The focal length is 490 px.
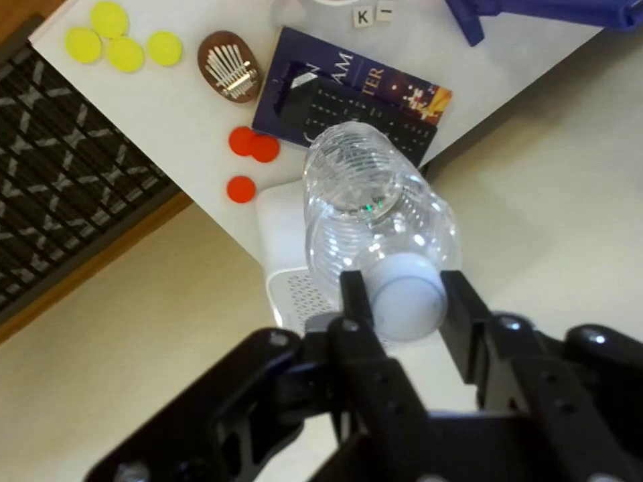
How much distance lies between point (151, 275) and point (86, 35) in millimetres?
692

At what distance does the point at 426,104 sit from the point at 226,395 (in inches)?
18.90

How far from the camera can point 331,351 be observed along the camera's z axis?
0.118m

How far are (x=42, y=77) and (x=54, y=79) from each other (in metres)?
0.024

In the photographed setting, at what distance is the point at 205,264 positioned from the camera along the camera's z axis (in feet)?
3.124

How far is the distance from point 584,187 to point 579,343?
1.407ft

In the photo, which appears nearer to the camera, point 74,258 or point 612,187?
point 612,187

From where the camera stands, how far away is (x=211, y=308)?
0.810 metres

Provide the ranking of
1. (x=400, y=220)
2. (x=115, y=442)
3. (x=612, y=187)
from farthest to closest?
(x=115, y=442)
(x=612, y=187)
(x=400, y=220)

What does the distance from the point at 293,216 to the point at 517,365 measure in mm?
388

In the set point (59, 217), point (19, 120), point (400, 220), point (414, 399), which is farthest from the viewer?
point (59, 217)

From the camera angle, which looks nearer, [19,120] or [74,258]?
[19,120]

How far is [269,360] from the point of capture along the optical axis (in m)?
0.110

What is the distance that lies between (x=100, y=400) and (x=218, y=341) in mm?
242

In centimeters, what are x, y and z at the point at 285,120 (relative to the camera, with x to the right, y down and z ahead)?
(-3.5, -11.8, 47.9)

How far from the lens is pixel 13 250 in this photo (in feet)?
4.182

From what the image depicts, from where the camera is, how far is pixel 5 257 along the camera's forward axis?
50.50 inches

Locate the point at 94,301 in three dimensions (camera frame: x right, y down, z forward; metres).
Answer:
(-0.539, 0.144, 1.158)

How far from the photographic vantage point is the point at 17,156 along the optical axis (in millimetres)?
1154

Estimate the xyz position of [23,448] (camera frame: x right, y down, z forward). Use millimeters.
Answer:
(-503, 351, 821)

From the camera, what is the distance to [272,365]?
4.30 inches

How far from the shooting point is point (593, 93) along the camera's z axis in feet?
1.921

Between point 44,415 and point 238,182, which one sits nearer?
point 238,182
